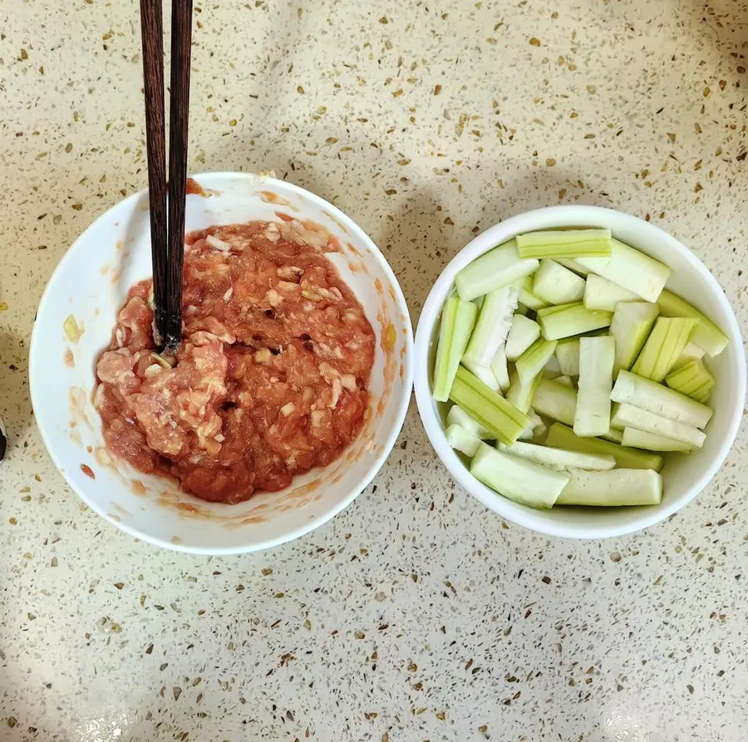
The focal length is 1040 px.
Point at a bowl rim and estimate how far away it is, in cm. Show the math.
Position in the image: (371, 469)
Endpoints: (38, 426), (410, 323)
Apparent span = √((410 − 38)² + (426 − 323)²) = 386 px
Real span ≈ 17.3 cm
Depth = focal length × real span ÷ apparent span = 1040 × 17.3 ÷ 386 = 46.6 cm
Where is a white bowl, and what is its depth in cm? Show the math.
Position in the image: (95, 316)
Endpoints: (29, 372), (411, 372)
Apparent span = 411 − 29 = 382 px
Real span ≈ 17.6 cm
Depth = focal length × real span ÷ apparent span = 1040 × 17.6 ÷ 382 = 47.9 cm
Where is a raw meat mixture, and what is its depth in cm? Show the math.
Position in the image: (240, 366)
Endpoints: (140, 470), (332, 266)
Apparent span = √((332 − 140)² + (470 − 266)²) = 280 px
Real span ≈ 13.3 cm
Depth = focal length × real span ÷ apparent span = 1040 × 13.3 ÷ 280 = 49.4 cm
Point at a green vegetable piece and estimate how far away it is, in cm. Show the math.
Position in the image: (602, 449)
Endpoints: (548, 433), (662, 465)
Apparent span = √((662 − 548)² + (465 − 433)²) = 118 px
Real span ≈ 5.7 cm
Depth = focal length × real span ÷ apparent span = 1040 × 5.7 ÷ 118 = 50.2 cm
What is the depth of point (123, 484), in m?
0.486
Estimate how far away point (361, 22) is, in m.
0.534
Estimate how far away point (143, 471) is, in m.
0.496
